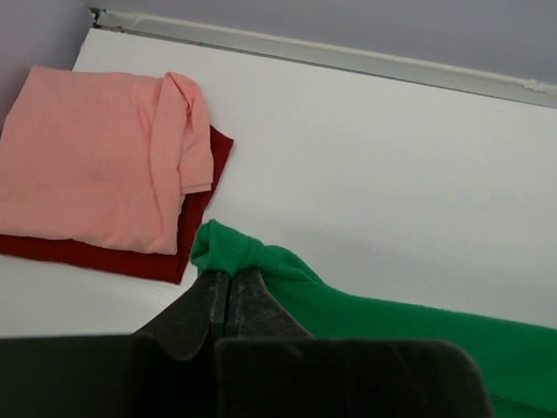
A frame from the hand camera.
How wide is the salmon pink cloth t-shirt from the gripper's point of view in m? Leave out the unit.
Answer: 0.233
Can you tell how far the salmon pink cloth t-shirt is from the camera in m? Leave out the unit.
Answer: 0.463
